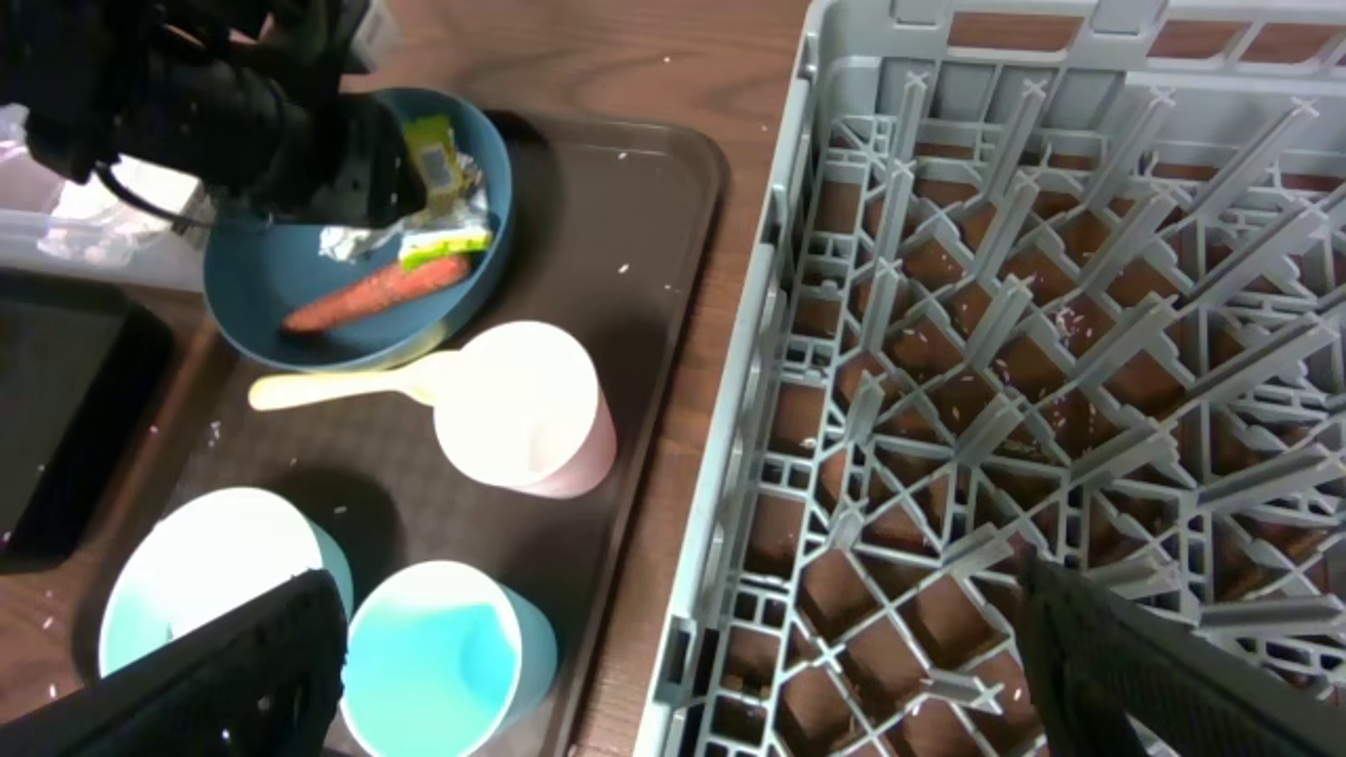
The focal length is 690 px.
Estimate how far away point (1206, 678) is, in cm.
6.2
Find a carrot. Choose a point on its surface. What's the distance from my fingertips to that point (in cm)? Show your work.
Where the fingertips would meet: pixel (665, 625), depth ≈ 9.5 cm
Carrot: pixel (394, 284), depth ≈ 40.9 cm
Ahead = object depth − fingertip depth = 40.9 − 9.5 = 31.4 cm
Right of the fingertips ≈ -16.3 cm
Down from the fingertips ≈ -8.9 cm
Straight-line distance = √(ahead² + right² + down²) = √(31.4² + (-16.3)² + (-8.9)²) = 36.5 cm
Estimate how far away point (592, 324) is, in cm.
40.8
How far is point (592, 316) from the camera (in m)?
0.410
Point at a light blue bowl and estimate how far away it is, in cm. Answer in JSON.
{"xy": [451, 655], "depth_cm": 33.6}
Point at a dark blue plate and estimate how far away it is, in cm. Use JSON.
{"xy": [268, 272], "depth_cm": 44.3}
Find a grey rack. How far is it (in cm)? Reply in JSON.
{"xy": [1035, 369], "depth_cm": 35.0}
